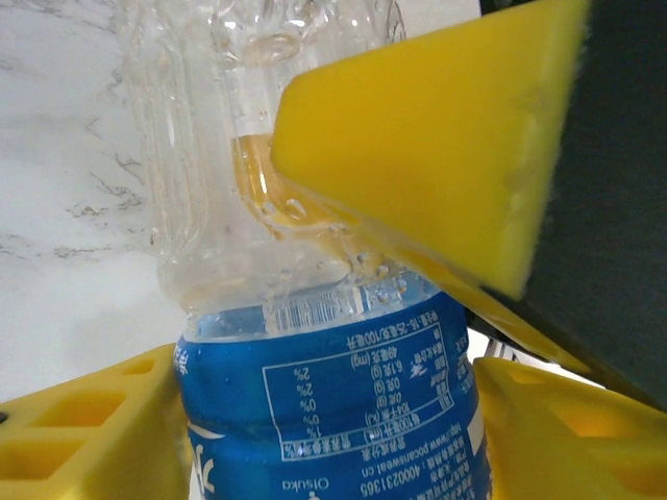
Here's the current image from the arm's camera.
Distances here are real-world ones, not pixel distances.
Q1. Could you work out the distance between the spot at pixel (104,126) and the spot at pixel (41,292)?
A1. 131 millimetres

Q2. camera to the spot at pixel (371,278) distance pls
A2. 74 millimetres

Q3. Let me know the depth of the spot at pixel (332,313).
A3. 70 millimetres

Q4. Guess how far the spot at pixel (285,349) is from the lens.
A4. 66 millimetres

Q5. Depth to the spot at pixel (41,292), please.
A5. 210 millimetres

